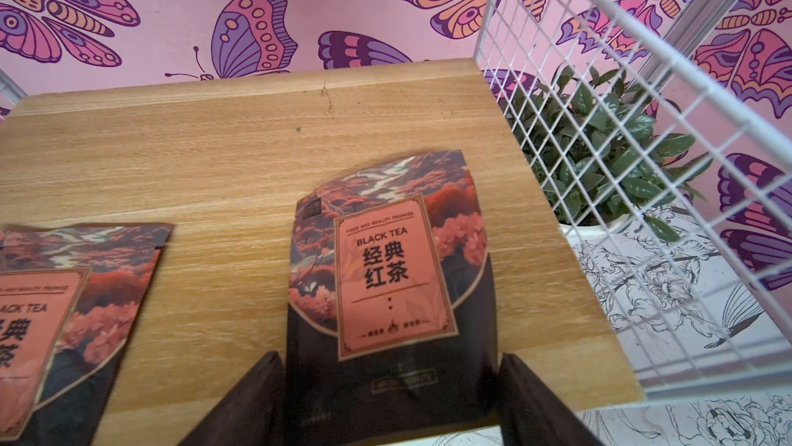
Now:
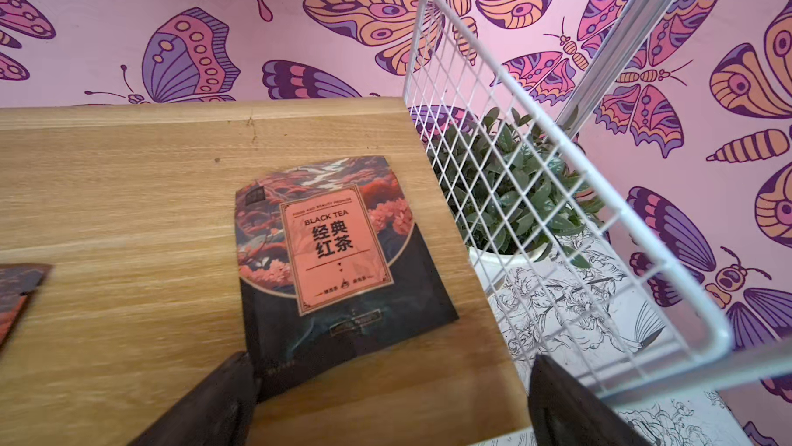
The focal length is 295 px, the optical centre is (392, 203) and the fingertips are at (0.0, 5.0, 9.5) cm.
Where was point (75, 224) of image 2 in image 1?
[188, 189]
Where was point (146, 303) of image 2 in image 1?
[253, 260]
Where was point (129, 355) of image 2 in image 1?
[245, 304]
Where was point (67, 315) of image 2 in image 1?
[192, 267]
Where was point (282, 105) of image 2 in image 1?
[352, 73]
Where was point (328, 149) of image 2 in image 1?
[402, 116]
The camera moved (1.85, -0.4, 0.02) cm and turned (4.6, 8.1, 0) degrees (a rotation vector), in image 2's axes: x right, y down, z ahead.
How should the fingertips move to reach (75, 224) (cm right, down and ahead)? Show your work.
Same point in image 1: (188, 189)
Lens distortion: small
Without the rotation = (188, 189) rotated by (-4.6, -8.1, 0) degrees = (119, 212)
Shift in x = 119 - 75 = 44 px
Pixels from centre = 119 - 392 = -273 px
Depth = (focal length · move right - pixels from centre · move ahead) / shift = (295 · 1.85 - (-273) · 0.02) / 44 = (545.75 - (-5.46)) / 44 = 551.21 / 44 = 12.5 cm
Right of the camera = (x - centre x) · depth / focal length = (75 - 392) · 12.5 / 295 = -13.4 cm
Down from the camera = (y - centre y) · depth / focal length = (224 - 203) · 12.5 / 295 = 0.9 cm
Offset = (right, down, depth) - fingertips = (-13.4, 0.9, 12.5) - (0.0, 5.0, 9.5) = (-13.4, -4.1, 3.0) cm
Between the fingers? no
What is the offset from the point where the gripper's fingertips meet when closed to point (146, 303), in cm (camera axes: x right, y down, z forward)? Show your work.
Same point in image 1: (253, 260)
Lens distortion: small
Without the rotation = (253, 260) rotated by (-4.6, -8.1, 0) degrees = (194, 291)
Shift in x = 194 - 146 = 48 px
Pixels from centre = 194 - 392 = -198 px
Depth = (focal length · move right - pixels from centre · move ahead) / shift = (295 · 1.85 - (-198) · 0.02) / 48 = (545.75 - (-3.96)) / 48 = 549.71 / 48 = 11.5 cm
Right of the camera ≈ -9.6 cm
Down from the camera ≈ 3.7 cm
Offset = (right, down, depth) - fingertips = (-9.6, 3.7, 11.5) - (0.0, 5.0, 9.5) = (-9.6, -1.3, 2.0) cm
Between the fingers? no
